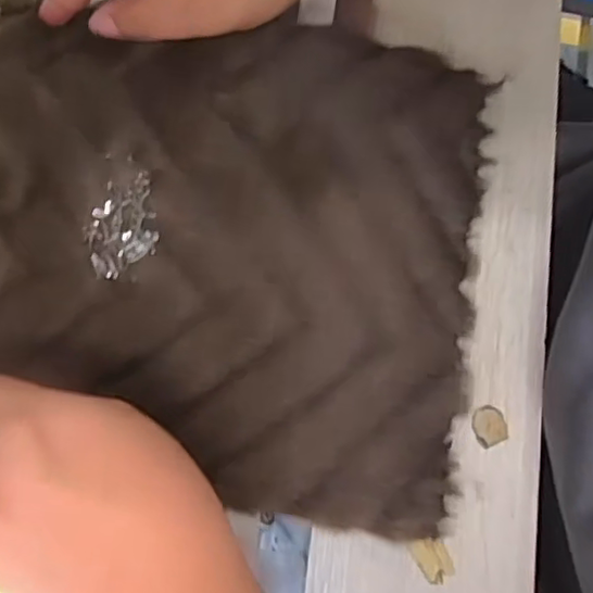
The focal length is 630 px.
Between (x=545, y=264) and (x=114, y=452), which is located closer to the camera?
(x=114, y=452)

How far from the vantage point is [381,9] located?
367mm

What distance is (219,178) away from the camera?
0.996 feet

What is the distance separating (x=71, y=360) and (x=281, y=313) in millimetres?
101

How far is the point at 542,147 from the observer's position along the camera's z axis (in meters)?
0.376

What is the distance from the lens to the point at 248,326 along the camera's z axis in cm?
30.0

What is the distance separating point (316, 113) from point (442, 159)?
0.074 m

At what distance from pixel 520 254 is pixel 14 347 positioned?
267 millimetres

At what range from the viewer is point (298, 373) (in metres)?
0.303

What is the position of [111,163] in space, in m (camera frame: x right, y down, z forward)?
(-0.092, -0.066, 0.299)

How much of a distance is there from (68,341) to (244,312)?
8.3 cm

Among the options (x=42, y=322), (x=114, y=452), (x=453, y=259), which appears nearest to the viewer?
(x=114, y=452)

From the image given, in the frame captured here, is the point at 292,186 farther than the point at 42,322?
Yes

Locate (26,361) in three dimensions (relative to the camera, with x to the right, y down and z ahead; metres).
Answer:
(-0.123, 0.030, 0.274)

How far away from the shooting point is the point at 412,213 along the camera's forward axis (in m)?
0.334

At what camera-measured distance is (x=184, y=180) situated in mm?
303

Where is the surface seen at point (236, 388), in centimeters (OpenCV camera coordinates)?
(-2.9, 4.2, 29.5)

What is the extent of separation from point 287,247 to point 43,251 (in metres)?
0.117

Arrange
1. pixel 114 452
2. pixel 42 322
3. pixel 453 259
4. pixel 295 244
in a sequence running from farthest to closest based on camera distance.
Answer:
1. pixel 453 259
2. pixel 295 244
3. pixel 42 322
4. pixel 114 452

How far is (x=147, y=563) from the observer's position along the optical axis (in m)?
0.228

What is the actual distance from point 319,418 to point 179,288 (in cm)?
8.9

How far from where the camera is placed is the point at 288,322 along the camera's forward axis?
11.97 inches
